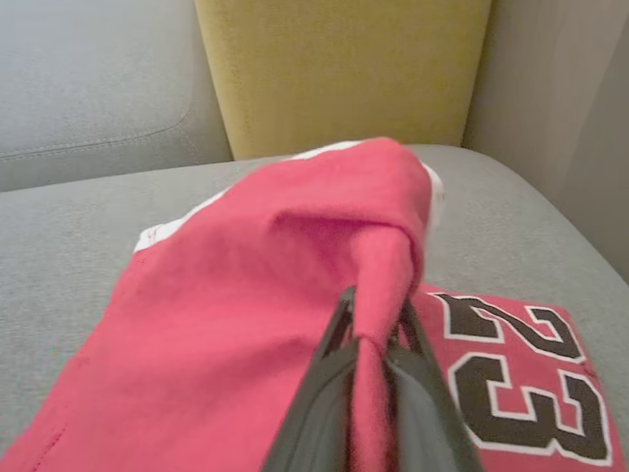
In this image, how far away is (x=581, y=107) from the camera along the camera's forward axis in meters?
0.39

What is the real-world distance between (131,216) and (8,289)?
0.271 feet

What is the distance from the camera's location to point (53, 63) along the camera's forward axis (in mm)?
572

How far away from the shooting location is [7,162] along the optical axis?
48.7cm

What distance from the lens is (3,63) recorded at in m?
0.56

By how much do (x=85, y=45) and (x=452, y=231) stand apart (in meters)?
0.59

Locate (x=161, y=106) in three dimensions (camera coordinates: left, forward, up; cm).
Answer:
(18.3, 52.9, 15.7)

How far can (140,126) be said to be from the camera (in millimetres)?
525

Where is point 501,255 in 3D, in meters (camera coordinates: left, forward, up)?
(-0.132, 0.269, -0.014)

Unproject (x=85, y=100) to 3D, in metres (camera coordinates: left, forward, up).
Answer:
(0.270, 0.526, 0.160)

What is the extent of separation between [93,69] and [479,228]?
533 mm

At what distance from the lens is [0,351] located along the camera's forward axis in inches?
8.67

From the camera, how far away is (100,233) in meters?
0.29

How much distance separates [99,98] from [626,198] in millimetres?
664

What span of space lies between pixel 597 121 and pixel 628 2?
120mm

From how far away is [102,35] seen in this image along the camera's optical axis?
2.109 ft

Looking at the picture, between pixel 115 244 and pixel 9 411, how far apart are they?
11.2cm

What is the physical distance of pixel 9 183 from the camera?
49.1cm
